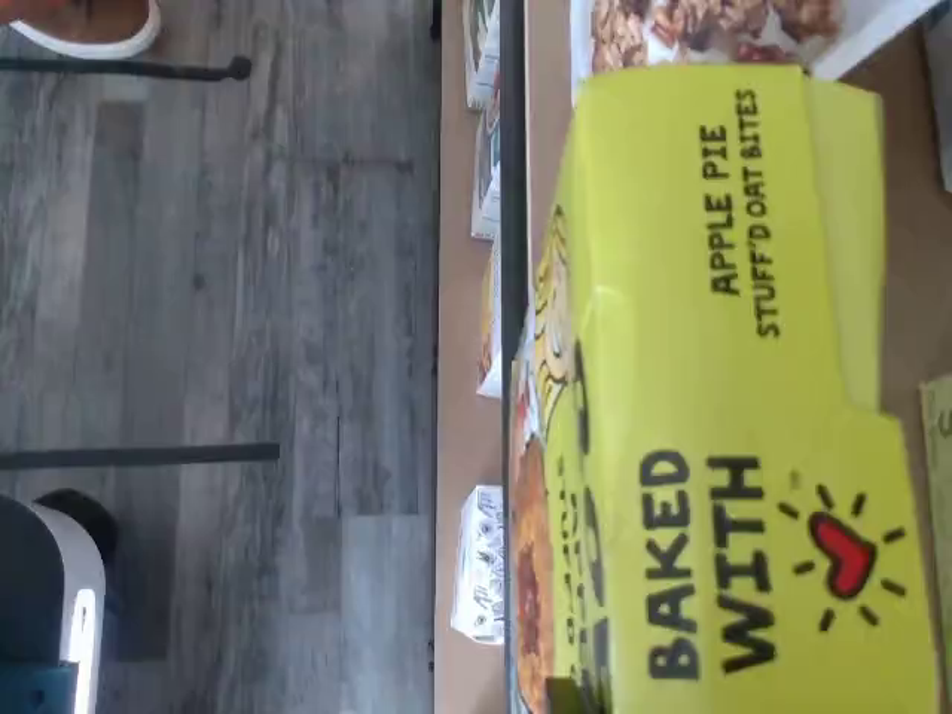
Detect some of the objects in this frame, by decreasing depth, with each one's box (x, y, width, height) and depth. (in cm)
white snack package: [463, 0, 38, 109], 88.9 cm
white snack package: [472, 82, 29, 159], 88.8 cm
white snack package: [477, 238, 26, 161], 84.4 cm
white snack package: [451, 485, 53, 161], 72.0 cm

